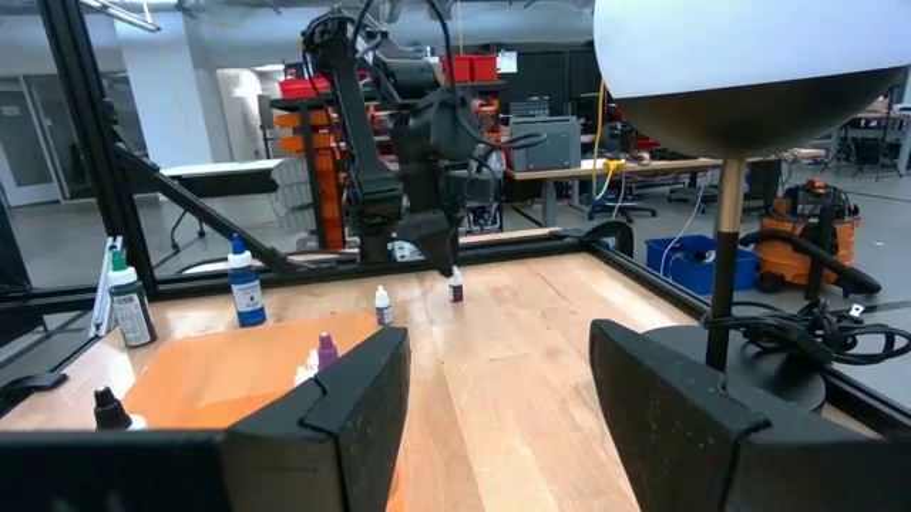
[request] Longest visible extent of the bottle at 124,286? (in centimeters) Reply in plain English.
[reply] The object referred to as the bottle at 124,286 is roughly 12.3 centimeters long.
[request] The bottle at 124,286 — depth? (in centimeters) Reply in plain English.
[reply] From where the picture was taken, the bottle at 124,286 is about 53.9 centimeters away.
